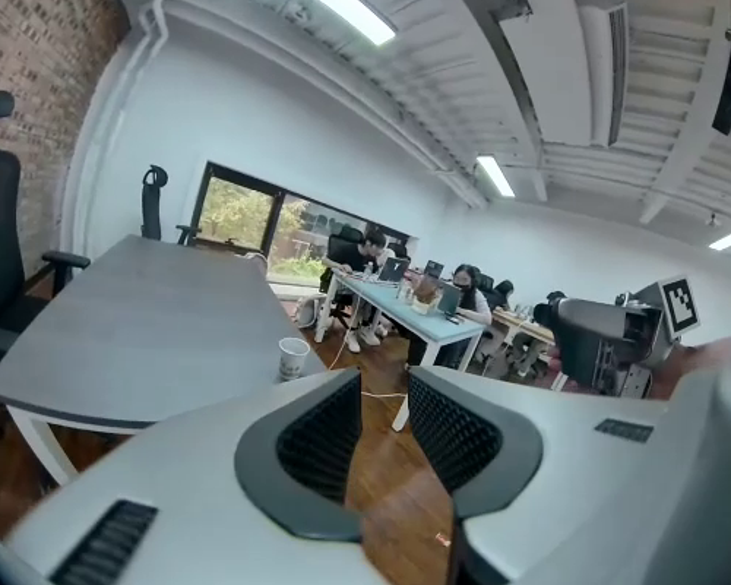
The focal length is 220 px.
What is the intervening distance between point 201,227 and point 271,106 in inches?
60.13

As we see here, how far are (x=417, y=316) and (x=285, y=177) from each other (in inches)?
84.10

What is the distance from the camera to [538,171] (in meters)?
2.247

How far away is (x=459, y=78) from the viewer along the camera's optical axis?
1.496 meters

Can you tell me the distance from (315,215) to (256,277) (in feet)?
6.442

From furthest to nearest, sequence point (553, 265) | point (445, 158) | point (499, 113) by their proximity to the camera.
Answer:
point (553, 265) → point (445, 158) → point (499, 113)

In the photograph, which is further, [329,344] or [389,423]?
[329,344]

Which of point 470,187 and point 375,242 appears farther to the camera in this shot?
point 470,187

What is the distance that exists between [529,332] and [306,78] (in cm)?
351.2

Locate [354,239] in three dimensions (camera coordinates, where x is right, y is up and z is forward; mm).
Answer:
(-141, 655, 2661)

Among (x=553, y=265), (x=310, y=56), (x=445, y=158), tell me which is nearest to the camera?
(x=310, y=56)

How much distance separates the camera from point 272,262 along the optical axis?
2798mm

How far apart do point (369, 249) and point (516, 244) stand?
10.704 feet

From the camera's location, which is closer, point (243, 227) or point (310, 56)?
point (310, 56)

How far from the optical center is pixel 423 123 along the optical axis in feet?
8.584

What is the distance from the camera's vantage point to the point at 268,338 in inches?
27.28

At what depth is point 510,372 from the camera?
2.744 metres

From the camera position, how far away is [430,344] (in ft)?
4.071

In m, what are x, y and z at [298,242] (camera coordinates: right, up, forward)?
(-0.911, 0.668, 2.896)

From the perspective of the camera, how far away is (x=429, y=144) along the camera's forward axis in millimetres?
2452

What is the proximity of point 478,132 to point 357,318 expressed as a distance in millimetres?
2978

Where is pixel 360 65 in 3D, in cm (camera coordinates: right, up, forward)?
(-11.8, 253.6, 171.1)

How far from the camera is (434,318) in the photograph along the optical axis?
1.474 metres
